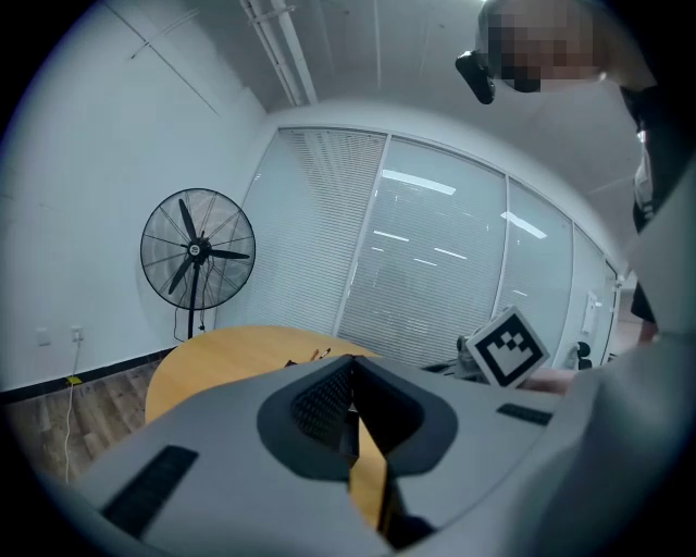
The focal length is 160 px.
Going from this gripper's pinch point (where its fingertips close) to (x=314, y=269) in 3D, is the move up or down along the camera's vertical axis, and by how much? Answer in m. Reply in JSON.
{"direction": "up", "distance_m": 0.106}

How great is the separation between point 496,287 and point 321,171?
5.362 ft

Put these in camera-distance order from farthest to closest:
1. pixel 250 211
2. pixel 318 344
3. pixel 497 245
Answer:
pixel 250 211, pixel 497 245, pixel 318 344

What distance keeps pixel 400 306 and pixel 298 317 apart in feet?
2.359

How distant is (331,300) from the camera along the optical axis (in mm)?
1116

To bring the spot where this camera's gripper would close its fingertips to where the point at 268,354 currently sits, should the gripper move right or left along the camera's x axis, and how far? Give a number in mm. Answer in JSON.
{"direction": "left", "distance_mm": 341}

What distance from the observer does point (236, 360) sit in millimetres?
474

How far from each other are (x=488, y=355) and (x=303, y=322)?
3.730 ft

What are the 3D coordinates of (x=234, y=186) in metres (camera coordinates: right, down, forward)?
(-1.030, -0.804, 1.176)

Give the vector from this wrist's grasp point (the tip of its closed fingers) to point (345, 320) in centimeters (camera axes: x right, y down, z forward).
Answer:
(-4.1, 24.5, 98.6)

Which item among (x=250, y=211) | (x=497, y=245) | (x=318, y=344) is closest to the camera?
(x=318, y=344)

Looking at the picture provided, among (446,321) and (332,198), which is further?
(332,198)

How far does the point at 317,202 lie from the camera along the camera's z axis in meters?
1.158

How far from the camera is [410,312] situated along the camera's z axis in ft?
3.471

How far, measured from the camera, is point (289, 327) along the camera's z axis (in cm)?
94.0

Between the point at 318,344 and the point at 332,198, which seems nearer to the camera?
the point at 318,344

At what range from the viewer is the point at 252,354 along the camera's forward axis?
21.77 inches

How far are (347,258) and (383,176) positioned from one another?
2.248 feet

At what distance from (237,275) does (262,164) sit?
1046 mm

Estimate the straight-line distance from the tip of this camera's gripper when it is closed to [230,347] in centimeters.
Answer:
67.3

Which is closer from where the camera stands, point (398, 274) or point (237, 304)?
point (398, 274)

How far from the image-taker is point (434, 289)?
3.443 feet

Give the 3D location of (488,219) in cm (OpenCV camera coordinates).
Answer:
(109.0, -45.3, 102.7)

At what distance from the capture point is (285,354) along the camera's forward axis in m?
0.639

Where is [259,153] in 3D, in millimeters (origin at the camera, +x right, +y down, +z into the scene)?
(-852, -1156, 1214)

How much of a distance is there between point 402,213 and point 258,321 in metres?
1.351

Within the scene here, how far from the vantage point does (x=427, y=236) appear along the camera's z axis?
3.508 feet
